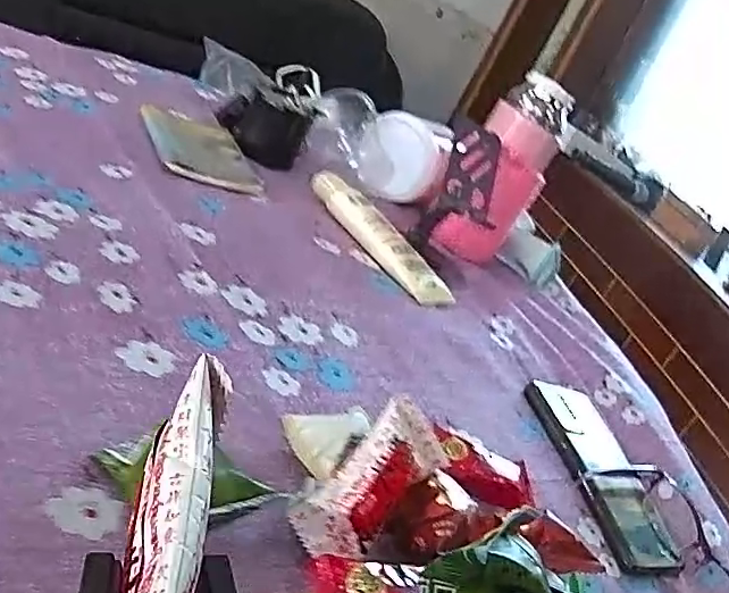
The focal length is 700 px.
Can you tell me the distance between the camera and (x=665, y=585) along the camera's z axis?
1.291 ft

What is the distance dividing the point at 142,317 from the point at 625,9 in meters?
1.580

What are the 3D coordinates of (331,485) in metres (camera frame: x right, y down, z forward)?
(-0.011, 0.070, 0.253)

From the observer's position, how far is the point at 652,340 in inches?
46.54

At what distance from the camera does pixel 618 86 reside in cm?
159.7

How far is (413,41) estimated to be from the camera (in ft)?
6.335

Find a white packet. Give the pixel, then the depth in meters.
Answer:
[168,528], 0.093 meters

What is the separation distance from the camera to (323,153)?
65.8 cm

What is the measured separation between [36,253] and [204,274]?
95mm

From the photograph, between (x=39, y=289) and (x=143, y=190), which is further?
(x=143, y=190)

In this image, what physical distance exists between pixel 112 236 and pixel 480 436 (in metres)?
0.238

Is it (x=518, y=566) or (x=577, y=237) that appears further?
(x=577, y=237)

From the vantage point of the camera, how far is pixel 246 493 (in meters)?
0.237

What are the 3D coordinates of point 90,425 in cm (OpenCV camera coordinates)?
(-10.2, 4.8, 24.2)

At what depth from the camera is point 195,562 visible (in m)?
0.092

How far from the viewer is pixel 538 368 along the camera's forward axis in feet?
1.753

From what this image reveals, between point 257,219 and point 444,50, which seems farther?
point 444,50

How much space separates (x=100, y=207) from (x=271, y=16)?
129.1cm
